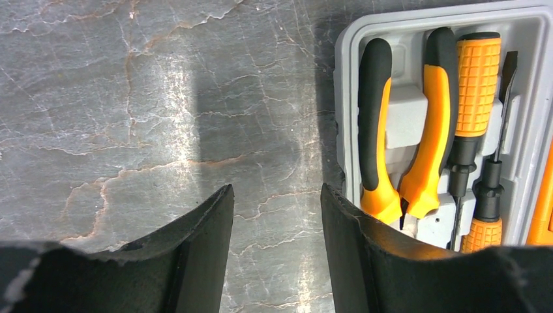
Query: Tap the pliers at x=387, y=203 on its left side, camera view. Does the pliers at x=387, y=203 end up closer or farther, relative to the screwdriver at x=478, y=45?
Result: closer
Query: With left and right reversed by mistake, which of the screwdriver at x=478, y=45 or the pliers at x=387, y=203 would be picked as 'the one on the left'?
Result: the screwdriver
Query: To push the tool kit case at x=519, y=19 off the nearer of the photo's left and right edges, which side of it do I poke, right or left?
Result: left
